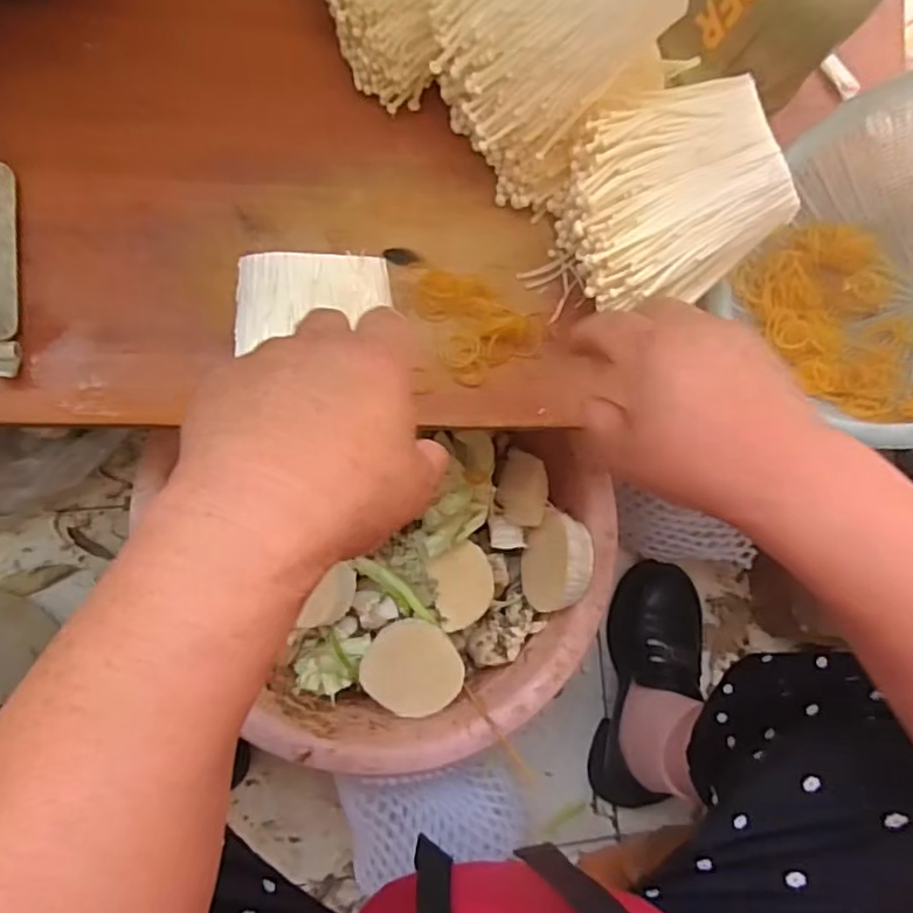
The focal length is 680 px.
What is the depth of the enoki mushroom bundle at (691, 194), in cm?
40.6
